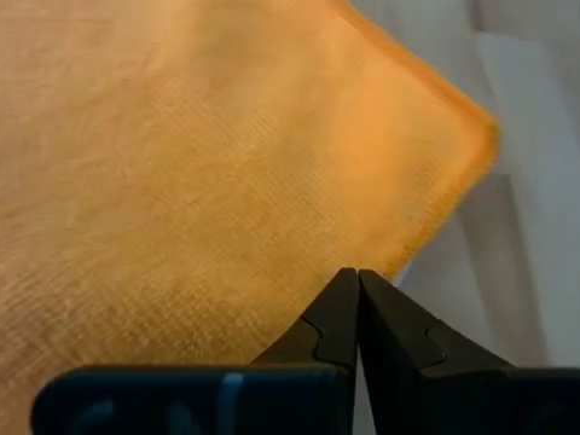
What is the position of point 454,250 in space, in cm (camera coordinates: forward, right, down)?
(13.2, 5.8, 1.2)

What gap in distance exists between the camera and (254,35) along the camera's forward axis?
0.436 ft

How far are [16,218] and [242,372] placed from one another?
89mm

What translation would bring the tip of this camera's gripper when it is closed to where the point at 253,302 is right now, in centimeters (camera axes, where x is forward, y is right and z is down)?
(-0.2, -3.0, 0.3)

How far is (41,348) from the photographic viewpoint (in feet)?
0.30

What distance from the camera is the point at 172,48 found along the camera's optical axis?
0.12 meters

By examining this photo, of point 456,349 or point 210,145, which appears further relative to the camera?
point 210,145

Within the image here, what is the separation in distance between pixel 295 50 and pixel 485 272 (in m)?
0.10

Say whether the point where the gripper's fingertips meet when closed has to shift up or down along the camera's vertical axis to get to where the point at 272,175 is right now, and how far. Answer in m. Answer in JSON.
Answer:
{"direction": "up", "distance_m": 0.033}

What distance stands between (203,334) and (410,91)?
11.0cm

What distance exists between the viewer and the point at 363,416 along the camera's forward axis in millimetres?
106

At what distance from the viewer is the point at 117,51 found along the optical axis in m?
0.12

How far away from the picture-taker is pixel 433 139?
5.42 inches

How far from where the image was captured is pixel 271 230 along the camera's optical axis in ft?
0.38

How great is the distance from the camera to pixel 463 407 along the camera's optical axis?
0.04 m

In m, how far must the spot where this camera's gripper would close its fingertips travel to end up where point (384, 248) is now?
0.02

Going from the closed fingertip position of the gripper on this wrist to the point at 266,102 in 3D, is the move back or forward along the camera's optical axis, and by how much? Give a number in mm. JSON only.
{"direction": "forward", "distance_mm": 19}

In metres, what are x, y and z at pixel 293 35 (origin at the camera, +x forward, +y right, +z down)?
(0.137, 0.001, -0.064)

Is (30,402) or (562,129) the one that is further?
(562,129)

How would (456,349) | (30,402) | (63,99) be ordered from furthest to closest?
(63,99) → (30,402) → (456,349)

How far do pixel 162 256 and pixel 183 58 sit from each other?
6.2 centimetres

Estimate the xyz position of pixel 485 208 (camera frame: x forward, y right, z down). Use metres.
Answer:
(0.141, 0.074, -0.003)

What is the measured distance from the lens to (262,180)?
0.389 ft

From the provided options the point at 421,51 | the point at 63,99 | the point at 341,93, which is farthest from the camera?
the point at 421,51

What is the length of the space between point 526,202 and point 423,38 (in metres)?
0.08

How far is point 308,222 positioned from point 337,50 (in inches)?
2.65
